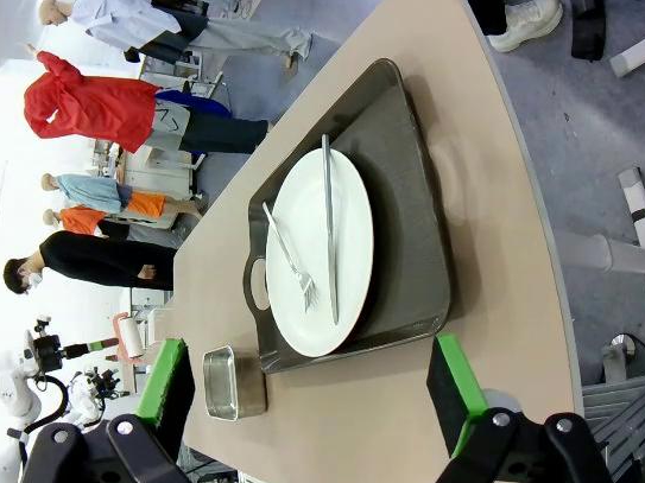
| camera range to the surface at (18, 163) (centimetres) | 323 |
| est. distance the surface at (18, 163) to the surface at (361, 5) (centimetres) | 330 |
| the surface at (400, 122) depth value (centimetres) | 43 |
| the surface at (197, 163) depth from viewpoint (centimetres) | 430 |
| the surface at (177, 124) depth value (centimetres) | 217 |
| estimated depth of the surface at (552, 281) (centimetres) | 28 |
